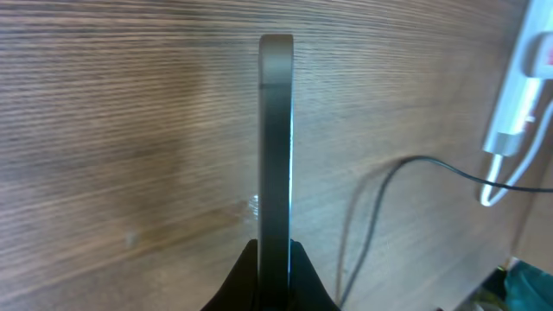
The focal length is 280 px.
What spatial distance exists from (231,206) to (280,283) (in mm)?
105

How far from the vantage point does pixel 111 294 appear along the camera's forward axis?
0.474 ft

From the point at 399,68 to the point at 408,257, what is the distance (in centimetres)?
24.2

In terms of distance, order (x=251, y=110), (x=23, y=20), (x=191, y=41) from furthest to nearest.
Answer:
(x=251, y=110)
(x=191, y=41)
(x=23, y=20)

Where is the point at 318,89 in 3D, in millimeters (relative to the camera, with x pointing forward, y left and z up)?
(180, -26, 43)

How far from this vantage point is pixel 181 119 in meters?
0.137

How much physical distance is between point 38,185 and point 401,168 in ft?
0.872

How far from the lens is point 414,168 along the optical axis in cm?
28.2

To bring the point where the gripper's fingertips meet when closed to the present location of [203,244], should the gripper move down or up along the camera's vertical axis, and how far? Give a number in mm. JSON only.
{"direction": "down", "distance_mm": 19}

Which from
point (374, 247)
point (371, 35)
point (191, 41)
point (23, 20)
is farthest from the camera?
point (374, 247)

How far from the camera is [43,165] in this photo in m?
0.111

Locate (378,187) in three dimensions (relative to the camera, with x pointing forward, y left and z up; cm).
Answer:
(25.5, -9.2, -2.9)

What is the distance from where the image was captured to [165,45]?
0.123 m

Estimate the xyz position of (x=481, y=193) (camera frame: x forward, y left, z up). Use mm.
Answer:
(421, -311, -56)

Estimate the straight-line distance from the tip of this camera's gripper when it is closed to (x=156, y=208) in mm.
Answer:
78

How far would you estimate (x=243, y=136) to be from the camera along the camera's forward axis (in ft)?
0.522

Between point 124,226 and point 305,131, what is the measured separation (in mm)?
117

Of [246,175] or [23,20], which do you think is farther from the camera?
[246,175]

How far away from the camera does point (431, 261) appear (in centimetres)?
39.7

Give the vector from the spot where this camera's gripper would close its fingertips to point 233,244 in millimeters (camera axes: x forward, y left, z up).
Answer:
(85, 27, -23)

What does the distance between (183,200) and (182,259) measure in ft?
0.125

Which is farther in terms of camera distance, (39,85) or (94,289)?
(94,289)

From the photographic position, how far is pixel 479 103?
321mm

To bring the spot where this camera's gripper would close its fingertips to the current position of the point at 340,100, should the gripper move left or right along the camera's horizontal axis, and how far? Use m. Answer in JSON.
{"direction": "right", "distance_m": 0.044}

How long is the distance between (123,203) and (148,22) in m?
0.083

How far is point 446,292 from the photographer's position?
49.0 cm

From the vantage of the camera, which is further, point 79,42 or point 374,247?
point 374,247
